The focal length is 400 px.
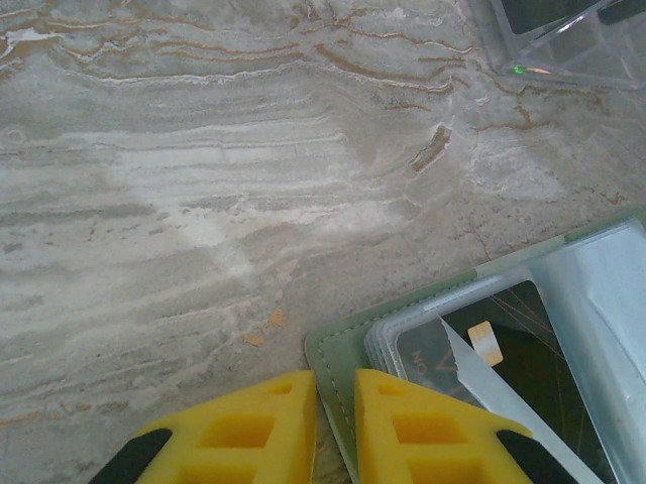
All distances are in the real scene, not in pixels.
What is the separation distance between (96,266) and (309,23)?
9.9 centimetres

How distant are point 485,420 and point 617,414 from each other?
8.3cm

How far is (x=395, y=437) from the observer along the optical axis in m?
0.061

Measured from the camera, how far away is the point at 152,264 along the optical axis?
0.299 feet

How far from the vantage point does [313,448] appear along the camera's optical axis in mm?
86

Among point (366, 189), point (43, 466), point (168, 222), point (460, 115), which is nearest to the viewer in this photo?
point (43, 466)

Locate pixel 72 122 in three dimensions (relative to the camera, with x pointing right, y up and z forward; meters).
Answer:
(-0.061, 0.029, 0.093)

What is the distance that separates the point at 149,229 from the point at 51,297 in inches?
0.95

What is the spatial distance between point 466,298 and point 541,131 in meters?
0.094

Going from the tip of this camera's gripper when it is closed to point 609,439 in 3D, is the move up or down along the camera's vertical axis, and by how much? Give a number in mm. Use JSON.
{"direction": "down", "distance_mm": 22}

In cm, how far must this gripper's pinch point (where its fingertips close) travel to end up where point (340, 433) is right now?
1.1

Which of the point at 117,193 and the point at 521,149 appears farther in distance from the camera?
the point at 521,149

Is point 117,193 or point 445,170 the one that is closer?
point 117,193

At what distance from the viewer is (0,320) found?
0.256 feet

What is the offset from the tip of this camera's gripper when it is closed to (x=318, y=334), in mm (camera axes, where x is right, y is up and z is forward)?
(-4, 12, 7)

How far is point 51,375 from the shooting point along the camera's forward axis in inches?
3.09

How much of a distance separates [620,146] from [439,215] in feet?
0.368

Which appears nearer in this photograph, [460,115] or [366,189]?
[366,189]

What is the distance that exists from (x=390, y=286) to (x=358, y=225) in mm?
20

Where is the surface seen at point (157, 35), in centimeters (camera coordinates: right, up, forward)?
(-4.7, 5.7, 10.8)

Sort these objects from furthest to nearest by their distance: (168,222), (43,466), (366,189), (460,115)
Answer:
(460,115) → (366,189) → (168,222) → (43,466)

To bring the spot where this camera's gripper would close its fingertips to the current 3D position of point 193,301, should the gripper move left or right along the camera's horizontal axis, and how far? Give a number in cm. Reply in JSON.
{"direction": "left", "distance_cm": 3.3}

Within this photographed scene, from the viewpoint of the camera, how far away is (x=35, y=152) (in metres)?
0.089

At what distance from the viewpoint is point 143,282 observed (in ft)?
0.293

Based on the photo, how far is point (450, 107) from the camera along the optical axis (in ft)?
0.466

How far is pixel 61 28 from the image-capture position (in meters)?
0.099

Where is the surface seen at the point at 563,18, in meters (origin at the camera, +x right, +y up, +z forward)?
(0.088, 0.084, 0.147)
